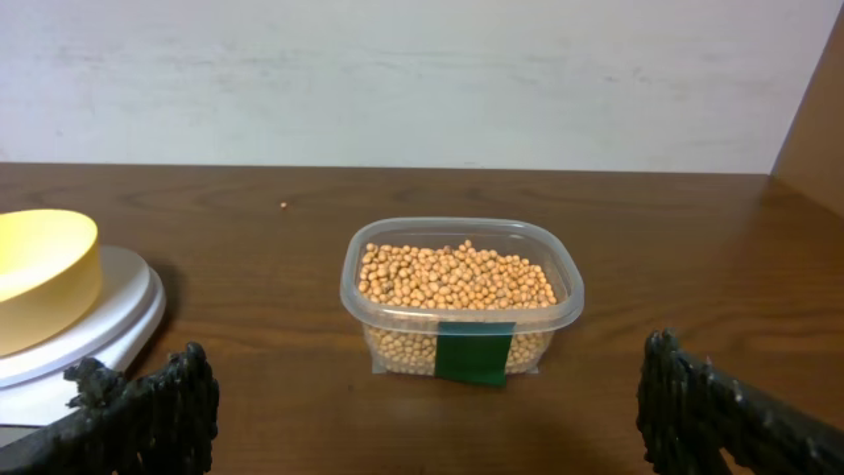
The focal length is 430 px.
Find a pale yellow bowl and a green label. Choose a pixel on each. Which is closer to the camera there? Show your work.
Pale yellow bowl: pixel (62, 231), depth ≈ 31.5 cm
Green label: pixel (472, 343), depth ≈ 26.2 cm
Depths: 26.2 < 31.5
Closer: green label
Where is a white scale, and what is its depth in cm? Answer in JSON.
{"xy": [110, 334], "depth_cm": 28.0}
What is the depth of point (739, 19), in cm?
53.0
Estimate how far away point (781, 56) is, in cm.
55.2
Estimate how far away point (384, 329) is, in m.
0.255
